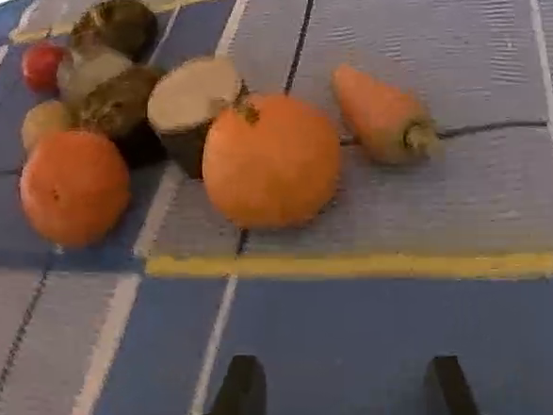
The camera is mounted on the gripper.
- To grab the carrot at pixel [382, 114], should the gripper move toward the left or right side of the image?
- right
- From the camera's view, which of the two is not the rightmost: the small red fruit at pixel [41, 65] or the carrot at pixel [382, 114]?
- the small red fruit
